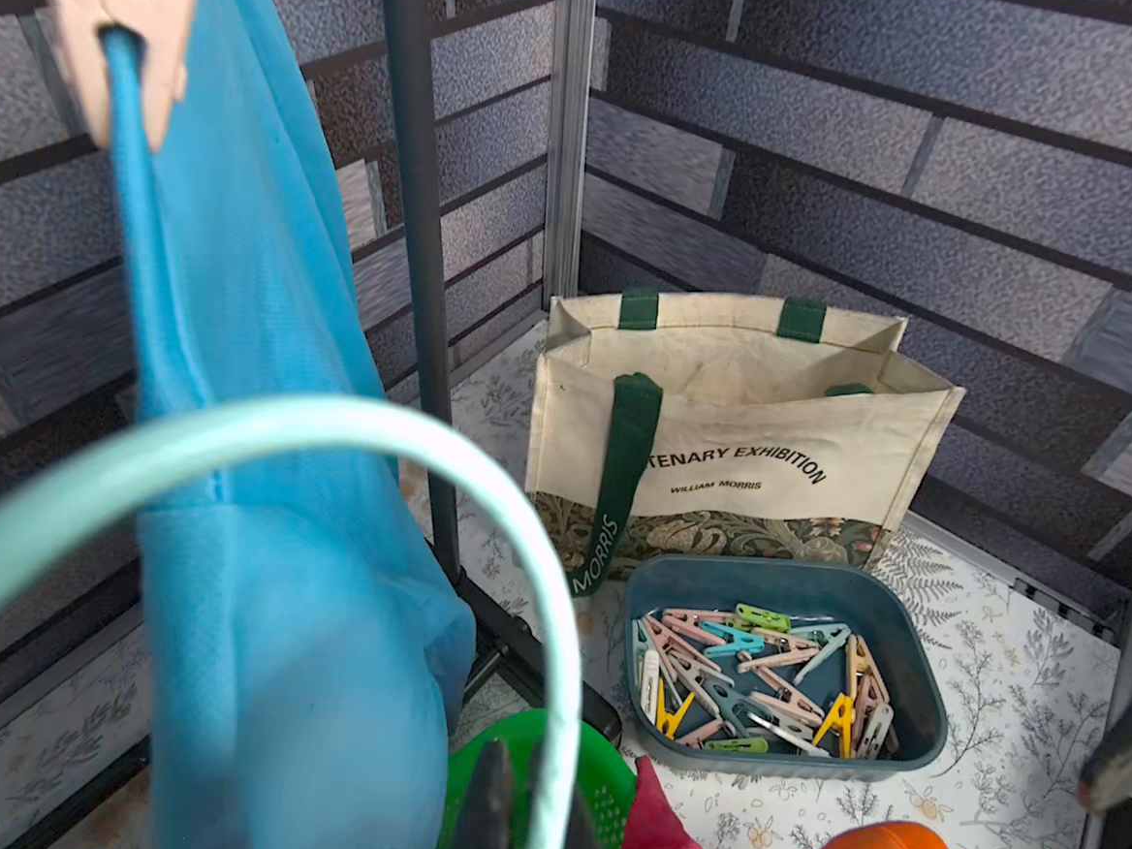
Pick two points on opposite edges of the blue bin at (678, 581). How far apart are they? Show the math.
True size ≈ 18.1 cm
Edge pixels: (781, 775), (790, 560)
Size in the image = √((790 - 781)² + (775 - 560)²) = 215 px
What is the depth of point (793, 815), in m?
0.515
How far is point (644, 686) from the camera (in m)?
0.555
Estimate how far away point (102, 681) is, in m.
0.576
